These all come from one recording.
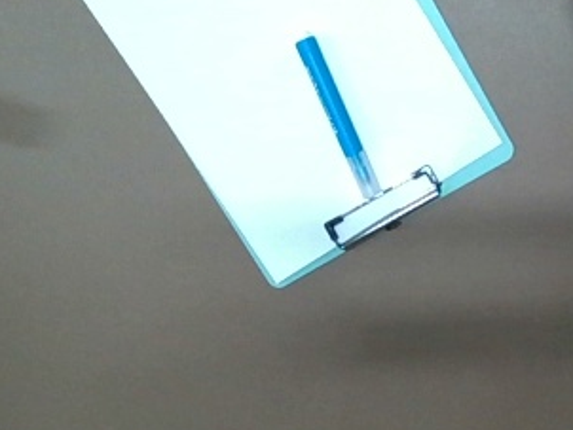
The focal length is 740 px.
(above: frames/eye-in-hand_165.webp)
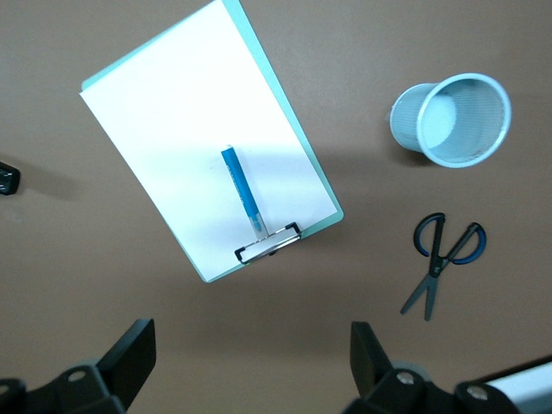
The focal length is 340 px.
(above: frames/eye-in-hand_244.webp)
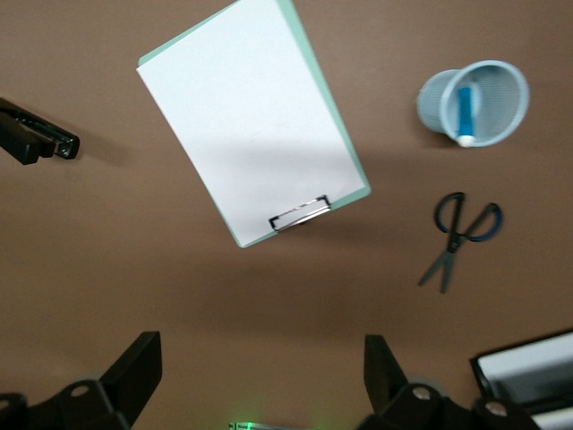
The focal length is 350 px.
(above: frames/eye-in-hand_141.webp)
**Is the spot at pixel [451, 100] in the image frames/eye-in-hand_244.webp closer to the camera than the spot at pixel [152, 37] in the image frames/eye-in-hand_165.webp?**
yes

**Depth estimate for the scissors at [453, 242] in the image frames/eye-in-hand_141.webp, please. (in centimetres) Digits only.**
52.4

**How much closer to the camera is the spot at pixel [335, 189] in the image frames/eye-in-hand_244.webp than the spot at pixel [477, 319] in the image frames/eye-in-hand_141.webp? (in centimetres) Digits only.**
12.0

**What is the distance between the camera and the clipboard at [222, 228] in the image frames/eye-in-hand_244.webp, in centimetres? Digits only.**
46.1

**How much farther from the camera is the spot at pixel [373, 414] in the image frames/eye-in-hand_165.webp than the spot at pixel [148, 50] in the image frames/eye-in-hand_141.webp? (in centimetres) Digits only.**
13.7

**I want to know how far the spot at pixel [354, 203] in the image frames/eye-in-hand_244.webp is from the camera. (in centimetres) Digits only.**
44.9

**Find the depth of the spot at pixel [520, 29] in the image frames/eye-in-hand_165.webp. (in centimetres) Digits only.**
53.0

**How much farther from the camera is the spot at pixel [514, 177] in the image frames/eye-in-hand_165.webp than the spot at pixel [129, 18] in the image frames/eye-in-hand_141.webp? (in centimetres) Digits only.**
8.9

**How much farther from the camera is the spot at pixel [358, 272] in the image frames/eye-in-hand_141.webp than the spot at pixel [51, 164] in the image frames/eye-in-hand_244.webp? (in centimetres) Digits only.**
11.0

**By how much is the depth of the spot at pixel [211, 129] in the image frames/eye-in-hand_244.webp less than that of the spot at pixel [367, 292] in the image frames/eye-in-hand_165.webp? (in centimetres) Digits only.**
16.5

